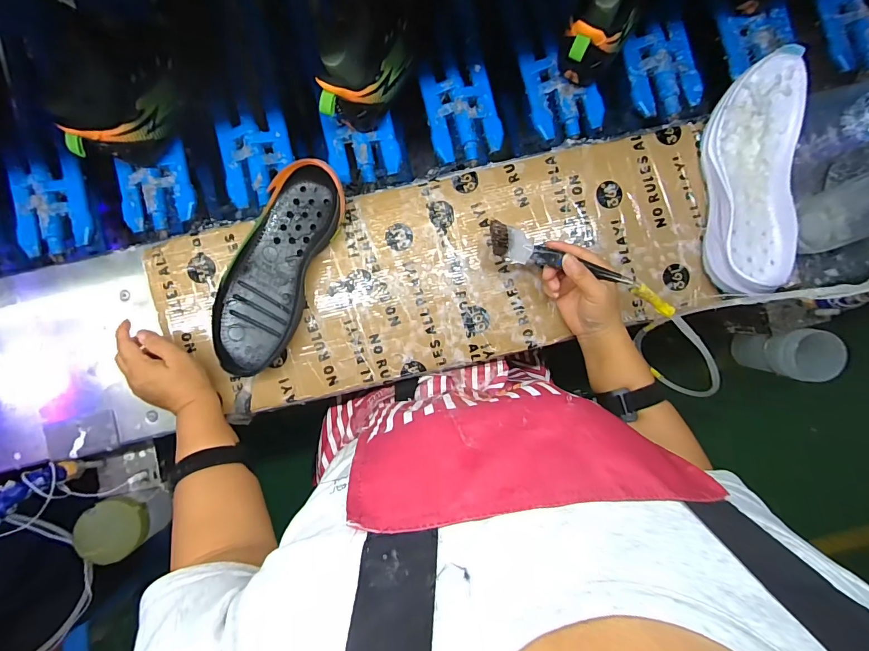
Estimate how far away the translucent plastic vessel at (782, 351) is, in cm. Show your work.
Edges: (731, 355), (848, 355)
Real size across the view ≈ 18.3 cm
Apparent size = 848 - 731 = 117 px
Focal length ≈ 400 px
Depth = focal length * real size / apparent size = 400 * 18.3 / 117 = 62.6 cm
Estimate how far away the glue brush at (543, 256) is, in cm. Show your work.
Edges: (490, 236), (675, 314)
Real size across the view ≈ 22.3 cm
Apparent size = sqrt((675 - 490)^2 + (314 - 236)^2) = 201 px
Depth = focal length * real size / apparent size = 400 * 22.3 / 201 = 44.4 cm
